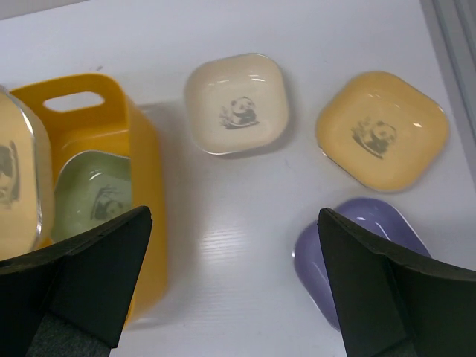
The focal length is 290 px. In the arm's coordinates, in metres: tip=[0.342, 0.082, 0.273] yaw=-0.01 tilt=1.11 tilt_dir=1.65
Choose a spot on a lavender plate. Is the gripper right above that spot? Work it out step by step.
Lavender plate: pixel (374, 215)
Spot straight below the gripper: (274, 234)
Offset right in the image ≈ 0.129 m
Offset up in the image ≈ 0.022 m
Image right, in the arm's axes = (cos(yaw), sin(yaw)) = (cos(-0.01), sin(-0.01)) = (1.000, -0.010)
Image up, in the arm's axes = (-sin(yaw), cos(yaw)) = (0.010, 1.000)
Move = offset right × image right + offset up × image up = 0.129 × (1.000, -0.010) + 0.022 × (0.010, 1.000) = (0.129, 0.021) m
New position = tip + move = (0.342, 0.082) + (0.129, 0.021) = (0.471, 0.103) m
Length of the move = √(0.129² + 0.021²) = 0.131 m
Lined up (within 0.02 m)? 0.131 ≥ 0.02, so no
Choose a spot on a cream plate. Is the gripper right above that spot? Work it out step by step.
Cream plate: pixel (235, 94)
Spot straight below the gripper: (274, 234)
Offset right in the image ≈ -0.054 m
Offset up in the image ≈ 0.207 m
Image right, in the arm's axes = (cos(yaw), sin(yaw)) = (cos(-0.01), sin(-0.01)) = (1.000, -0.010)
Image up, in the arm's axes = (-sin(yaw), cos(yaw)) = (0.010, 1.000)
Move = offset right × image right + offset up × image up = -0.054 × (1.000, -0.010) + 0.207 × (0.010, 1.000) = (-0.052, 0.208) m
New position = tip + move = (0.342, 0.082) + (-0.052, 0.208) = (0.290, 0.290) m
Length of the move = √((-0.052)² + 0.208²) = 0.214 m
Lined up (within 0.02 m)? 0.214 ≥ 0.02, so no
